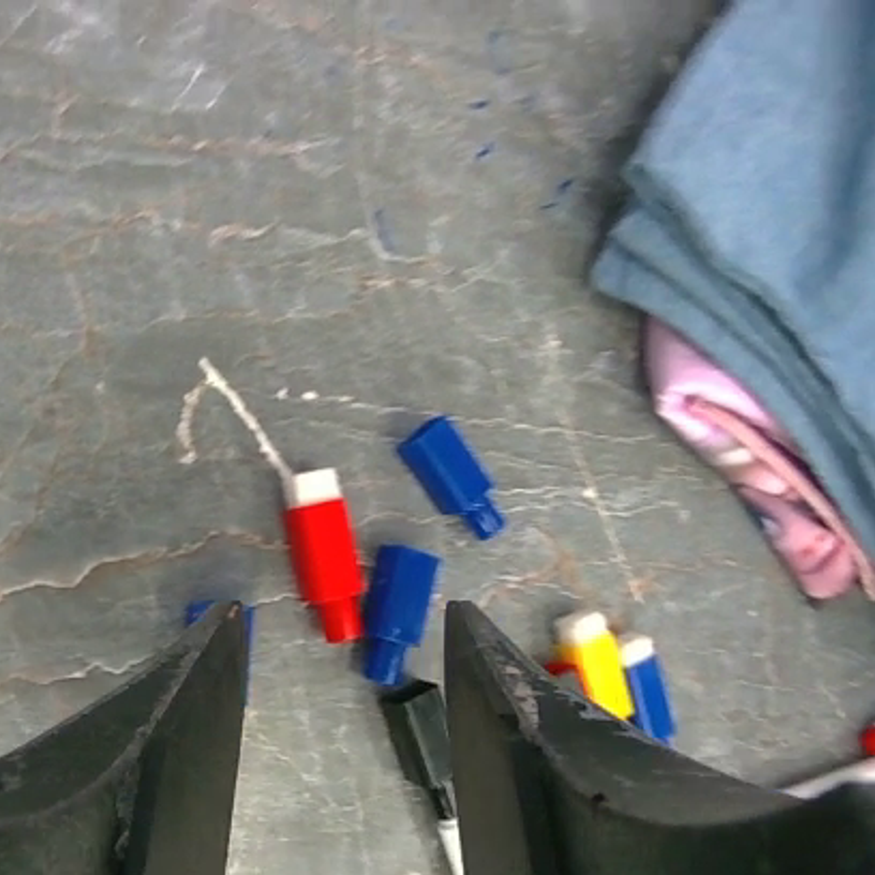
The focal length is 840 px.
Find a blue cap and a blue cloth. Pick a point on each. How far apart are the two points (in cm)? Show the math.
Blue cap: pixel (440, 460), depth ~ 20.9 cm
Blue cloth: pixel (826, 219), depth ~ 23.4 cm
Offset across the image ~ 13.2 cm
Depth offset = 23.4 - 20.9 = 2.5 cm
Distance = sqrt(offset across the image**2 + depth offset**2) = sqrt(13.2**2 + 2.5**2) = 13.4 cm
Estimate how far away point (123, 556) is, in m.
0.188
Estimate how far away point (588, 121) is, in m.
0.250
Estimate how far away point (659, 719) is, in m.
0.233
